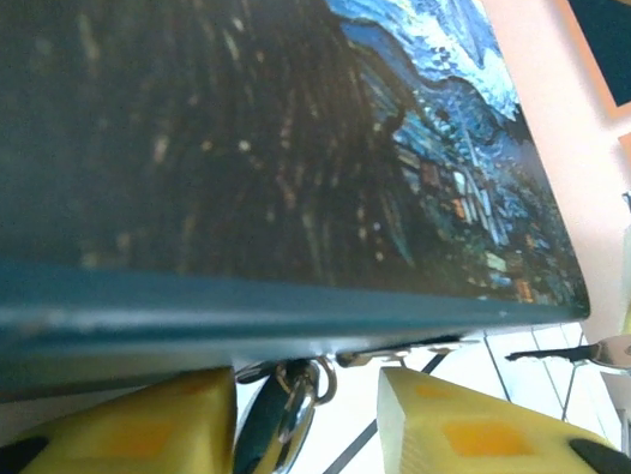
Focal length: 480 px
- the padlock @ (280,429) lateral offset from jaws: left by 5 millimetres
